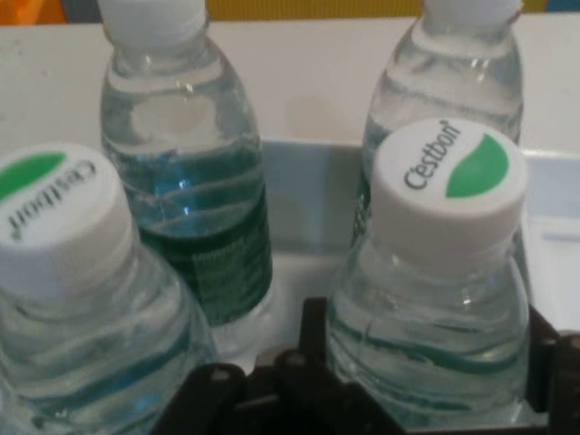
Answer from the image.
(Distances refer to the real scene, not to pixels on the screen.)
The distance separating point (219, 139) and point (347, 241) is roughly 151 mm.
From where the picture was taken, point (219, 259) is about 260 mm away.
Of point (409, 7) and point (347, 241), the camera is farther from point (409, 7).
Out of point (197, 333) and point (219, 139), closest to the camera is point (197, 333).
The vector from point (409, 7) to point (488, 57) has a length of 557 mm.
The depth of point (488, 57) is 218 mm.
In the real scene, point (219, 259) and point (197, 333) are separated by 84 mm, point to point.
